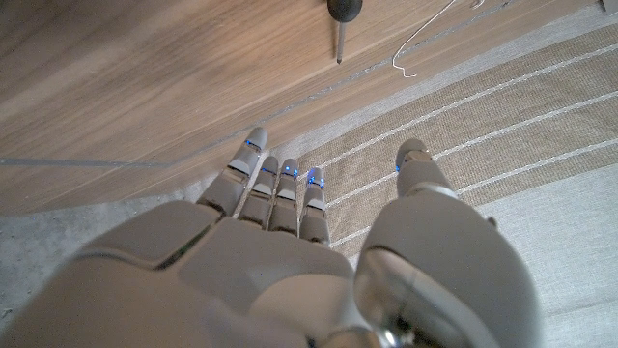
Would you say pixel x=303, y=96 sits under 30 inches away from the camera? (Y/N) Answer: Y
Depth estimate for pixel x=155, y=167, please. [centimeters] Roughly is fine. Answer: 42 centimeters
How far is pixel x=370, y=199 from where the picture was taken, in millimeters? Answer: 611 millimeters
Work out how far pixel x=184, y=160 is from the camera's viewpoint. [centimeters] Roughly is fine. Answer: 45 centimeters
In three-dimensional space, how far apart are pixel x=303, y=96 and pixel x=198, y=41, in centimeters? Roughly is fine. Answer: 21 centimeters
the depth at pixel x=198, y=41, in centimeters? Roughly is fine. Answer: 17 centimeters
